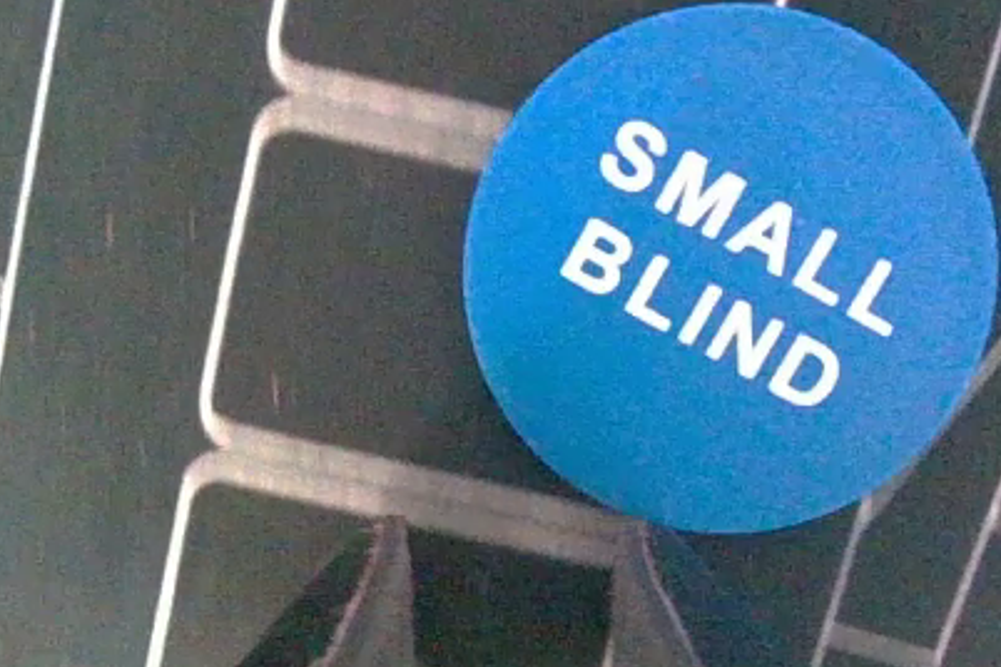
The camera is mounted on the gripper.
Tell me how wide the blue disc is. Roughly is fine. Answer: 46 mm or so.
